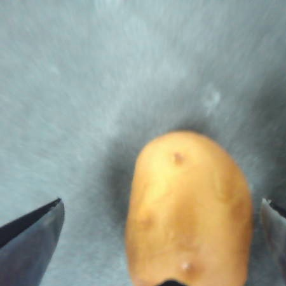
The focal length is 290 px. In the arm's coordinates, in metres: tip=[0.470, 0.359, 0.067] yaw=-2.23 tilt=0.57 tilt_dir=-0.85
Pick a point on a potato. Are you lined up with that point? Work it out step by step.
Potato: at (188, 212)
Spot straight below the gripper: (167, 206)
Offset right in the picture ~ 0.007 m
Offset up in the picture ~ -0.003 m
Picture right, in the arm's axes = (cos(yaw), sin(yaw)) = (cos(-2.23), sin(-2.23)) = (-0.612, -0.790)
Picture up, in the arm's axes = (-sin(yaw), cos(yaw)) = (0.790, -0.612)
Move = offset right * picture right + offset up * picture up = 0.007 * (-0.612, -0.790) + (-0.003) * (0.790, -0.612) = (-0.007, -0.004) m
New position = tip + move = (0.470, 0.359) + (-0.007, -0.004) = (0.463, 0.355) m
Length of the move = sqrt((-0.007)**2 + (-0.004)**2) = 0.008 m
Lined up (within 0.02 m)? 0.008 < 0.02, so yes
